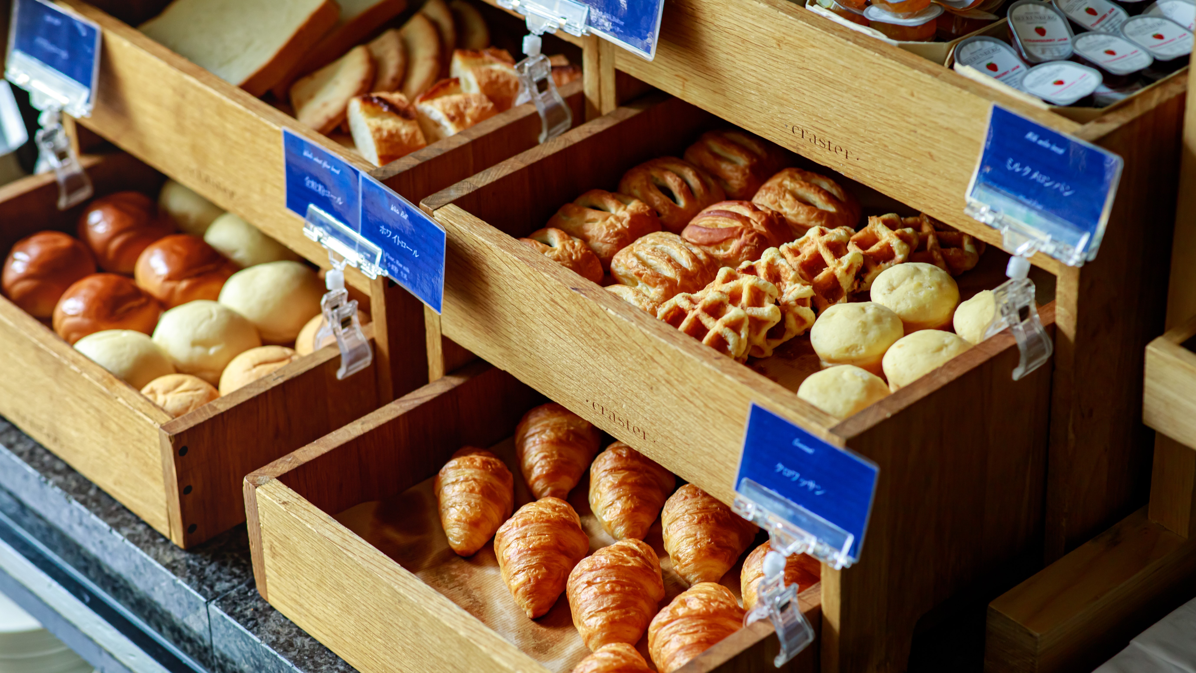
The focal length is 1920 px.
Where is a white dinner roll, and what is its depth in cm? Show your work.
Pixel: (205, 337)
Opposite edges: (153, 336), (261, 340)
Size in pixels = √((261 − 153)² + (340 − 336)²) = 108 px
Real size ≈ 7.9 cm
Distance from the camera = focal length × real size ÷ size in pixels = 1920 × 7.9 ÷ 108 = 140.4 cm
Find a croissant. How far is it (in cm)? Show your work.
Pixel: (539, 552)
Opposite edges: (528, 616), (554, 497)
Size in pixels = √((554 − 528)² + (616 − 497)²) = 122 px
Real size ≈ 7.5 cm
Distance from the camera = focal length × real size ÷ size in pixels = 1920 × 7.5 ÷ 122 = 118.0 cm
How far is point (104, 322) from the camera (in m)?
1.434
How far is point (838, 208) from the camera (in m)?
1.251
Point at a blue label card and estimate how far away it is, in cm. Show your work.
Pixel: (809, 473)
Opposite edges: (748, 430), (868, 514)
Size in pixels = √((868 − 748)² + (514 − 430)²) = 146 px
Real size ≈ 7.9 cm
Distance from the camera = focal length × real size ÷ size in pixels = 1920 × 7.9 ÷ 146 = 103.9 cm
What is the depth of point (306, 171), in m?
1.278
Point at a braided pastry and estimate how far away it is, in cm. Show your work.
Pixel: (671, 189)
Opposite edges: (618, 181), (721, 200)
Size in pixels = √((721 − 618)² + (200 − 181)²) = 105 px
Real size ≈ 7.0 cm
Distance from the camera = focal length × real size ÷ size in pixels = 1920 × 7.0 ÷ 105 = 128.0 cm
